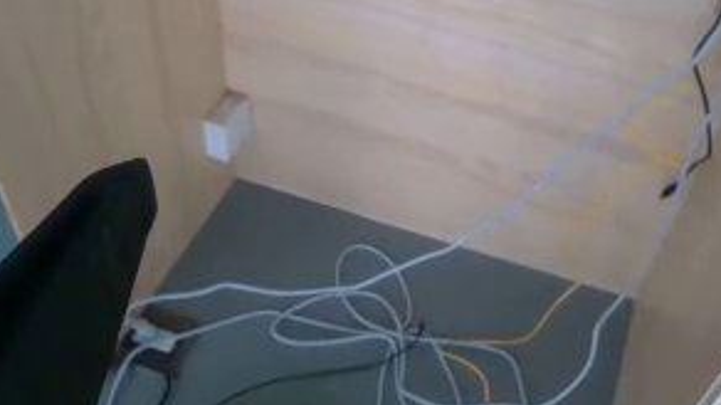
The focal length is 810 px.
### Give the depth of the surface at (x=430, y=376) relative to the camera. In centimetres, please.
around 120.8 cm

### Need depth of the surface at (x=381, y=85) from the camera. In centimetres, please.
around 117.8 cm

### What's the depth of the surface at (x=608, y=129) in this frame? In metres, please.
around 1.093 m

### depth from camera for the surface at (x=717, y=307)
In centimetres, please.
around 76.8 cm

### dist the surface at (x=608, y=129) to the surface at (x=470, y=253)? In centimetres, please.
around 35.1 cm

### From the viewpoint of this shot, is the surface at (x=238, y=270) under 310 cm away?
yes

